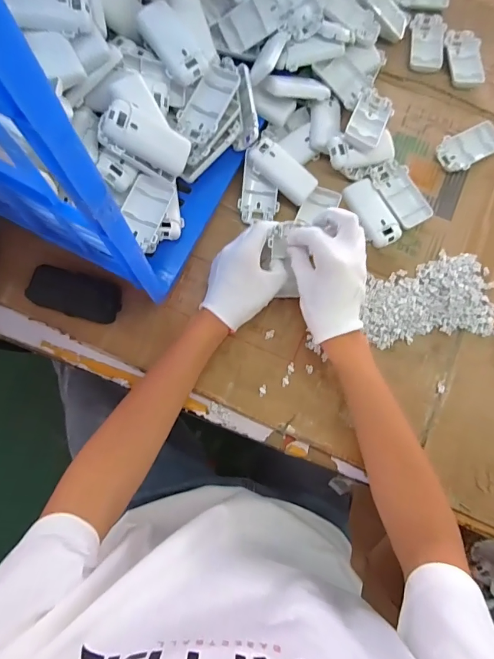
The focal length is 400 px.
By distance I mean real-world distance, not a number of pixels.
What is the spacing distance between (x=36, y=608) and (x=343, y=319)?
0.356m

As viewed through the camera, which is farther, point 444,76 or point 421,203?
point 444,76

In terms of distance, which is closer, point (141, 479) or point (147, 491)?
point (141, 479)

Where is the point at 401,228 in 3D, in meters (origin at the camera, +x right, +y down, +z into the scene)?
(0.200, -0.130, 0.520)

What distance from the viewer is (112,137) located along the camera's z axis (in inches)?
16.78

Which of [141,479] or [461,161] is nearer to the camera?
[141,479]

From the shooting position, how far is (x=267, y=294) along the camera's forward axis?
463mm

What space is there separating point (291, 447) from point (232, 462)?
54.4 cm

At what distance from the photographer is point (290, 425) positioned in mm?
485

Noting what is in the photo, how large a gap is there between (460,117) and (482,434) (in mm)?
434

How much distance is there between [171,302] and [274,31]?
373mm

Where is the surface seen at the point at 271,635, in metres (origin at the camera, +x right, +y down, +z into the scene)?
(0.019, 0.235, 0.308)

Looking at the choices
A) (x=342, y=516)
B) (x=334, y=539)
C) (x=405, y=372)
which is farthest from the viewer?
(x=342, y=516)

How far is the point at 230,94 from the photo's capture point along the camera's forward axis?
1.539ft

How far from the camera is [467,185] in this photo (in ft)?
1.799

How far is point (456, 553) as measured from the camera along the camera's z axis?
0.392m

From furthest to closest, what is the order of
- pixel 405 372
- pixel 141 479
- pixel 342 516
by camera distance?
pixel 342 516 → pixel 405 372 → pixel 141 479

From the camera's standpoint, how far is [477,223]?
535 mm

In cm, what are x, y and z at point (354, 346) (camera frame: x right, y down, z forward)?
(11.4, 1.8, 42.6)

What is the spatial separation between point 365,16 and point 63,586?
2.389ft

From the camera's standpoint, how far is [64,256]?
49.4cm

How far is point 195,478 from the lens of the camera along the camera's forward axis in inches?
22.41

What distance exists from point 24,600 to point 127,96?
468 millimetres
